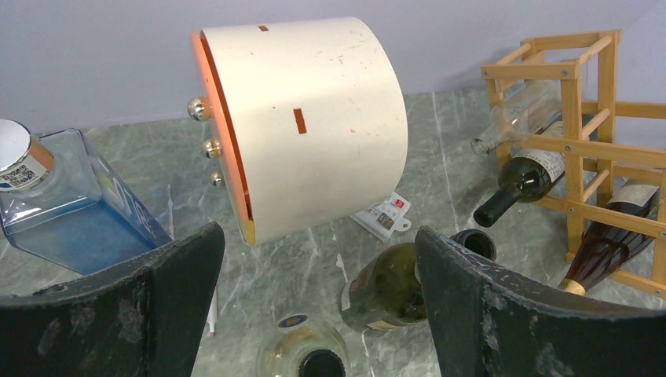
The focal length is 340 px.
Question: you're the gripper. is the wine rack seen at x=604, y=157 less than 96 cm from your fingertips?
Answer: yes

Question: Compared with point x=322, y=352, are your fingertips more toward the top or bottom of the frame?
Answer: top

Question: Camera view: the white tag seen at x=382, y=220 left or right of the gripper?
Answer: right

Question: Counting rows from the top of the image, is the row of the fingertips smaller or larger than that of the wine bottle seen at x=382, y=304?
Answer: smaller

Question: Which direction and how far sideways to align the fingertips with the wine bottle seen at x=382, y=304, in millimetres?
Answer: right by 51 mm

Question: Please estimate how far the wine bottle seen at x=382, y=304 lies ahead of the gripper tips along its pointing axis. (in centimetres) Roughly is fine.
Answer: about 3 cm

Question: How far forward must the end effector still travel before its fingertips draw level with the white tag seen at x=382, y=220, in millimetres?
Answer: about 217 mm

